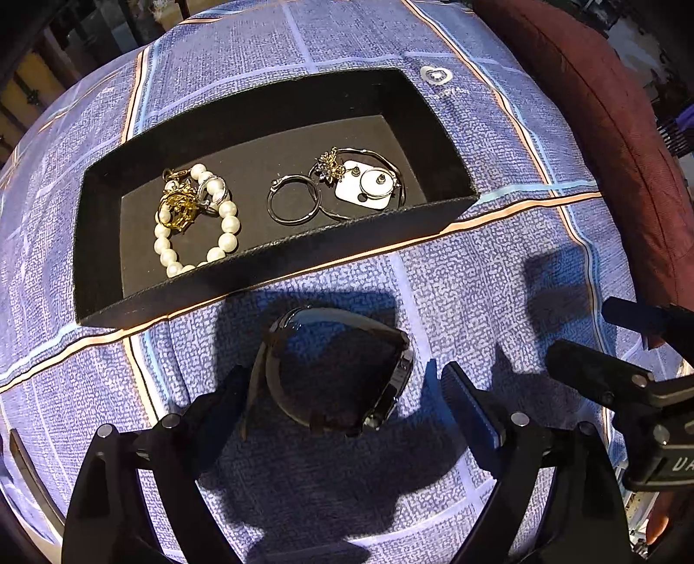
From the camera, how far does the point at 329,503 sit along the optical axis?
0.108m

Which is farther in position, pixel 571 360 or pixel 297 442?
pixel 297 442

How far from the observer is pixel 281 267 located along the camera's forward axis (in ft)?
0.384

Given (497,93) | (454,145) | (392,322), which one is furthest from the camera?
(497,93)

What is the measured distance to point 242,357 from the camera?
0.122 meters

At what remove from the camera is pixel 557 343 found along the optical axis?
0.088 m

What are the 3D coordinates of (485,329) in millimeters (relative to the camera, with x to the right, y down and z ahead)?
(79, 21, 136)

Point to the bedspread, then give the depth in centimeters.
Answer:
[435, 76], 15.6 centimeters

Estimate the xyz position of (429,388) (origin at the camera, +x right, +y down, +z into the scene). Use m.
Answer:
(0.043, 0.050, 0.128)

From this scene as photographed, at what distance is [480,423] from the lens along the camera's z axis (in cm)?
7.2

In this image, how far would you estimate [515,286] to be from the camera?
142 millimetres

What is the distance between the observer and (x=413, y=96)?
11.5cm

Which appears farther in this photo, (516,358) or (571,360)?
(516,358)

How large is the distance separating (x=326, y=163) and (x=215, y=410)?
0.428 feet

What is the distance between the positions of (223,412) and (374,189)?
0.428 ft

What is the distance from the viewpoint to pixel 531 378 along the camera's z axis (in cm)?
13.1

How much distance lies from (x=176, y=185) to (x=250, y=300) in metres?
0.087

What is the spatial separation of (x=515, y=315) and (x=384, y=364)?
8.8 cm
